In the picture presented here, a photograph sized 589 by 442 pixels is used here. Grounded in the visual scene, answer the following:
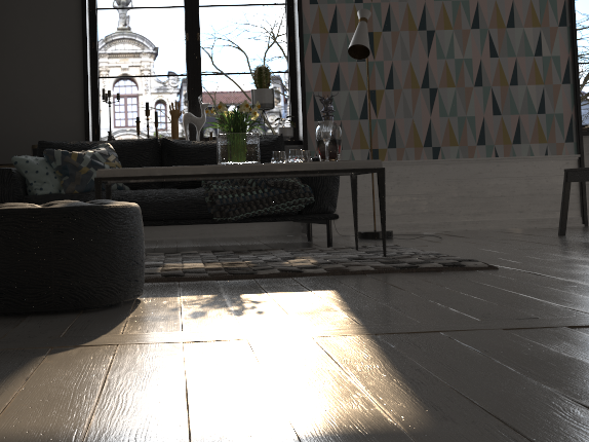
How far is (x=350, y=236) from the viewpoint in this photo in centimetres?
727

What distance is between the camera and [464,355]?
6.51 feet

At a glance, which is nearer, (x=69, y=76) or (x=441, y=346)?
(x=441, y=346)

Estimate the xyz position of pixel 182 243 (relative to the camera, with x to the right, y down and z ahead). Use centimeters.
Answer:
(-87, 17, 705)

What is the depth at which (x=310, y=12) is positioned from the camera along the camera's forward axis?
24.7 ft

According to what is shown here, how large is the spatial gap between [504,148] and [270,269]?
429 cm

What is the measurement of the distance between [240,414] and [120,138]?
122 ft

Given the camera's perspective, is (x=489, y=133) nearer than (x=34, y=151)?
No

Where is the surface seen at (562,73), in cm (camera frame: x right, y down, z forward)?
(225, -125, 782)

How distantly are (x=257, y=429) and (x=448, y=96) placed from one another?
658 cm

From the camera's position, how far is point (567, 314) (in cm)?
259

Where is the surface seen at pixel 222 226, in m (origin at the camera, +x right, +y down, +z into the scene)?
(-0.62, 0.05, 7.76)

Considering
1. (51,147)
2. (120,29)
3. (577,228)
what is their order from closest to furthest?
(51,147), (577,228), (120,29)

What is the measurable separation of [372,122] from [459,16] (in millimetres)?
1163

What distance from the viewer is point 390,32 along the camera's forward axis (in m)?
7.62

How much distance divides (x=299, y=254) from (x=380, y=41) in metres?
3.12

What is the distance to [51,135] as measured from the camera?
23.9 feet

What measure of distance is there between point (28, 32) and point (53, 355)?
18.7ft

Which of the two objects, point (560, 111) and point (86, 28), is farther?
point (560, 111)

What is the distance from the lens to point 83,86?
23.9 feet

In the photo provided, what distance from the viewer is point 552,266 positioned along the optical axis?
4.07m

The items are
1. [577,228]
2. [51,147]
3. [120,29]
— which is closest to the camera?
[51,147]

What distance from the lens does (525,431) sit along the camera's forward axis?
4.49ft
